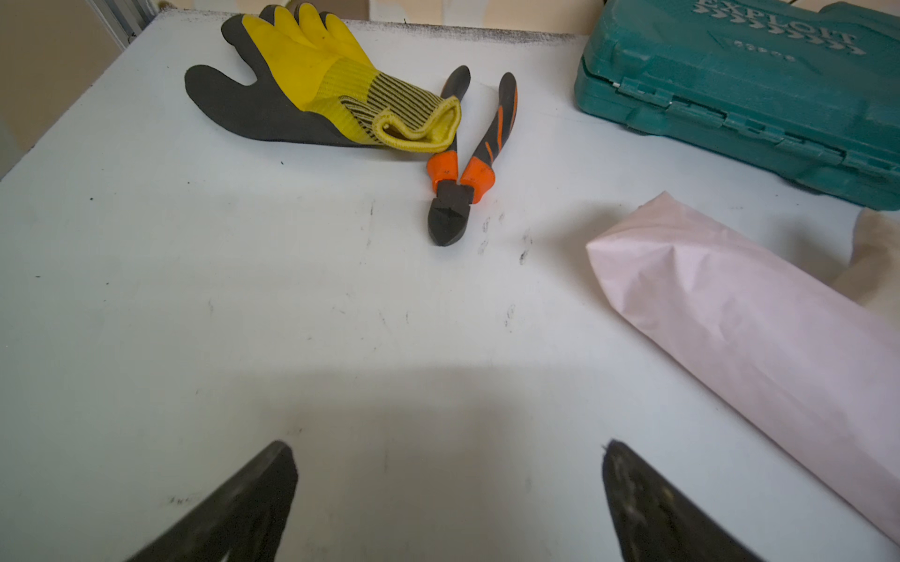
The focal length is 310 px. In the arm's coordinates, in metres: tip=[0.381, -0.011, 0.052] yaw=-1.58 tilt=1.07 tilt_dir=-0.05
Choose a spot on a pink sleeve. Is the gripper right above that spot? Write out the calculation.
Pink sleeve: at (755, 341)
Where the gripper would land: (442, 471)
Gap right in the image ~ 0.122 m
Gap up in the image ~ 0.039 m
Image right, in the arm's axes = (cos(yaw), sin(yaw)) = (cos(-1.58), sin(-1.58)) = (-0.009, -1.000)
Image up, in the arm's axes = (-sin(yaw), cos(yaw)) = (1.000, -0.009)
Move = gap right * image right + gap up * image up = 0.122 * (-0.009, -1.000) + 0.039 * (1.000, -0.009) = (0.038, -0.122) m
Goal = tip + move = (0.381, -0.011) + (0.038, -0.122) = (0.419, -0.133) m
Length of the move = sqrt(0.038**2 + (-0.122)**2) = 0.128 m
Lined up (within 0.02 m)? 0.128 >= 0.02, so no
